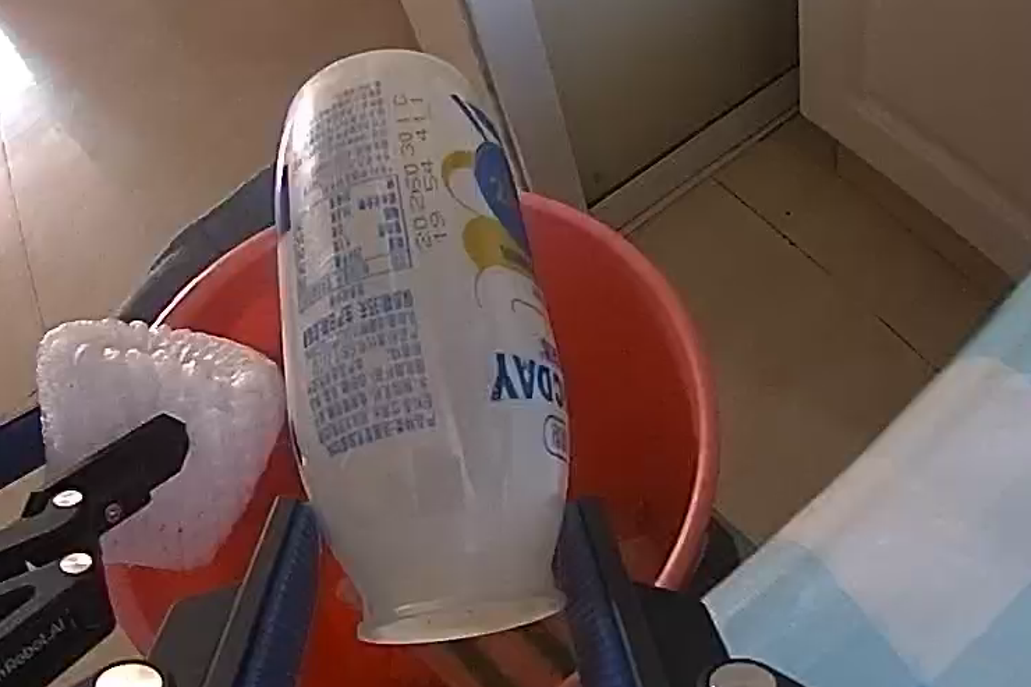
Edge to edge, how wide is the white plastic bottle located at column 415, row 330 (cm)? 3.8 cm.
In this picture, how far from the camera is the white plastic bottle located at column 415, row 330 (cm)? 11.6 cm.
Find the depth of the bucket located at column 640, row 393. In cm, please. 31.4 cm.
